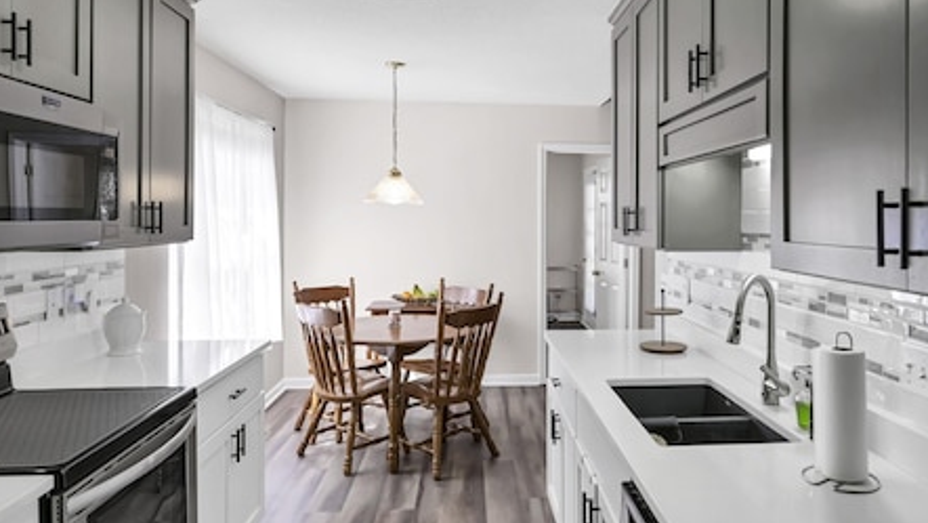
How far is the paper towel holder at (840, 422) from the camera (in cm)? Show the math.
Edges: (839, 331), (858, 494)
Real size ≈ 33.5 cm
Size in pixels = √((858 − 839)² + (494 − 331)²) = 164 px
Focal length ≈ 690 px
Distance from the camera = focal length × real size / size in pixels = 690 × 33.5 / 164 = 140.9 cm
